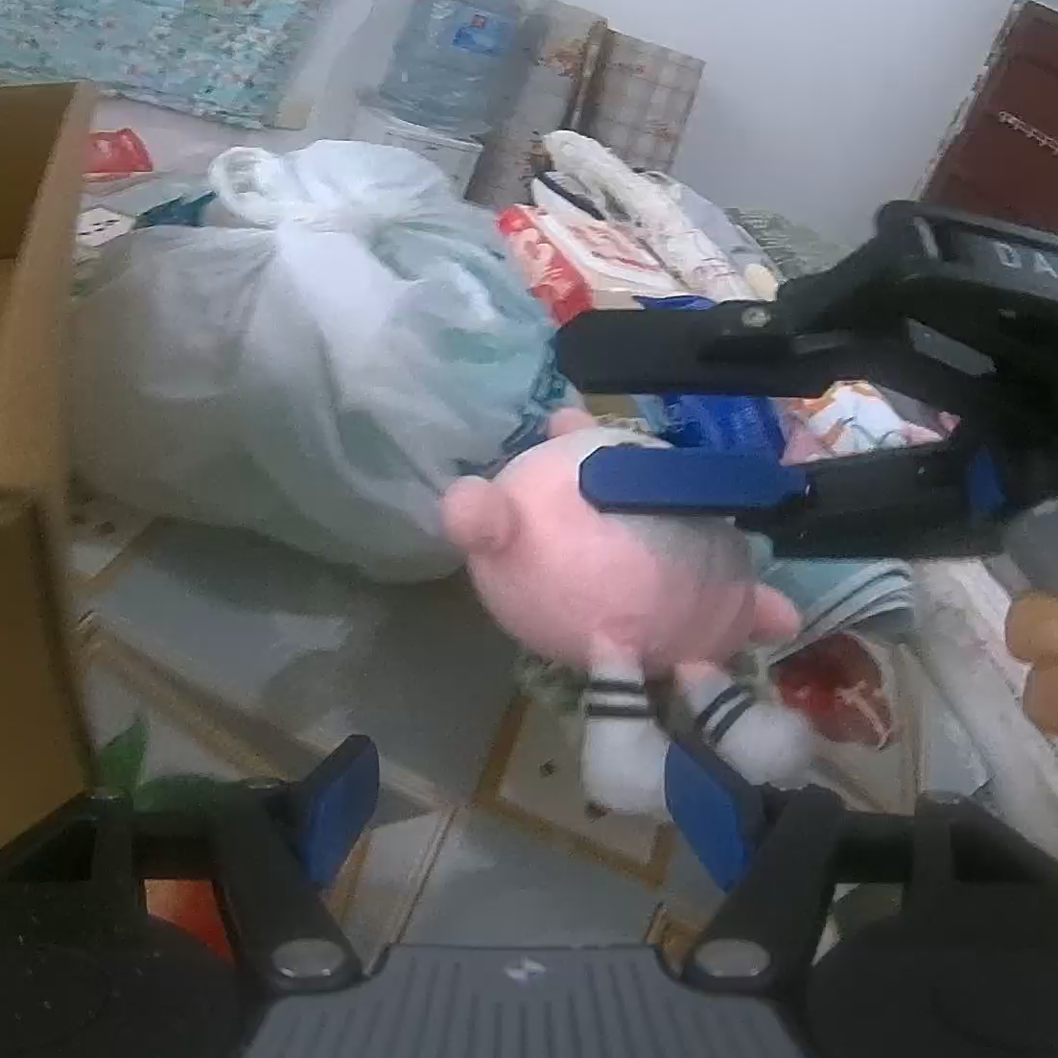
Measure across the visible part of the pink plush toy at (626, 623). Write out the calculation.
Actual size: about 5.7 cm
Endpoints: (559, 660), (749, 556)
Size in the image = sqrt((749 - 559)^2 + (660 - 556)^2) = 217 px
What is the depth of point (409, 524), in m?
0.23
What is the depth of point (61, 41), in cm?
107.4
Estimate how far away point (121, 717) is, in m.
0.19
